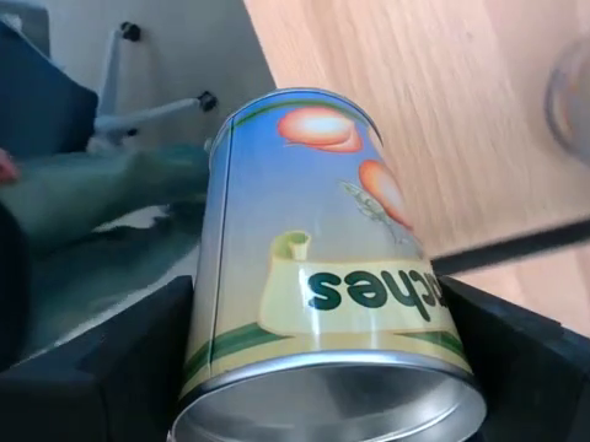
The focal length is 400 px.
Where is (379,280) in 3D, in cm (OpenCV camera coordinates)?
(1.7, 1.2, 8.4)

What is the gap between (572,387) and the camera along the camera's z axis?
0.063m

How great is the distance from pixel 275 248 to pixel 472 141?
16.0cm

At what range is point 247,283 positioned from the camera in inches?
3.35

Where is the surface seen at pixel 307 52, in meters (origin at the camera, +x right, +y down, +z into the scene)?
(0.007, -0.097, 0.230)

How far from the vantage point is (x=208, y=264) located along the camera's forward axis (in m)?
0.096

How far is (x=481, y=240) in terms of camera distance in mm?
215

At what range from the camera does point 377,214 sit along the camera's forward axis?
0.323 ft

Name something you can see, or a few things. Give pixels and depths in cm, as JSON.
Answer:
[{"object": "peach-labelled can", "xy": [316, 276], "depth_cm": 8.3}]

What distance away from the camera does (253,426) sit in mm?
108

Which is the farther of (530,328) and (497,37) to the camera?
(497,37)

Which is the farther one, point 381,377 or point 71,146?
point 71,146

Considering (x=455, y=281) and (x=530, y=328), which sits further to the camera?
(x=455, y=281)

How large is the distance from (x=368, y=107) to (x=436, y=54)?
4.2 cm

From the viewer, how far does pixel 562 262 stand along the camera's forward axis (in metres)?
0.334

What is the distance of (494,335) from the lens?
8.1 cm

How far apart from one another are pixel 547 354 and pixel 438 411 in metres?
0.041
